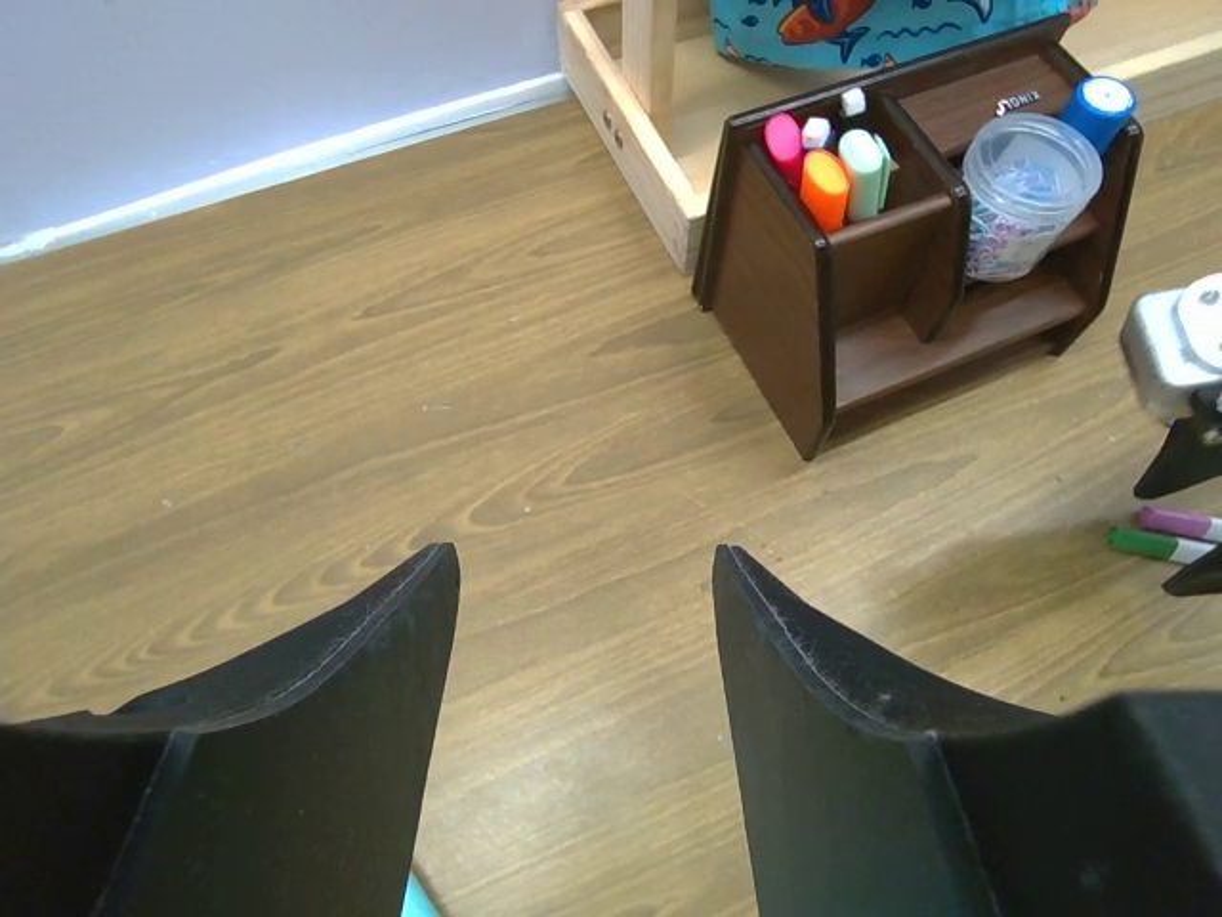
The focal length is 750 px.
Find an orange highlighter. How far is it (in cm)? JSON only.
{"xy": [825, 180], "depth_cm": 32.5}
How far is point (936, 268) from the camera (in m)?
0.38
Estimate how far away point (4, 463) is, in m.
0.44
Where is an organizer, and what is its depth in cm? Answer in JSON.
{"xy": [892, 291], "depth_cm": 40.1}
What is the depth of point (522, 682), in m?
0.38
